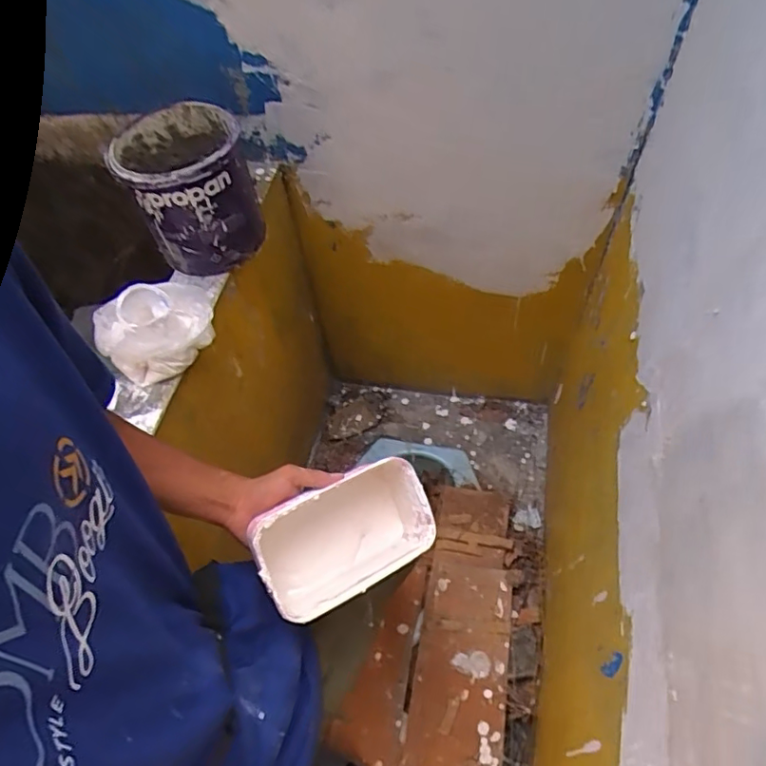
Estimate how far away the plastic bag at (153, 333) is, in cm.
76.8
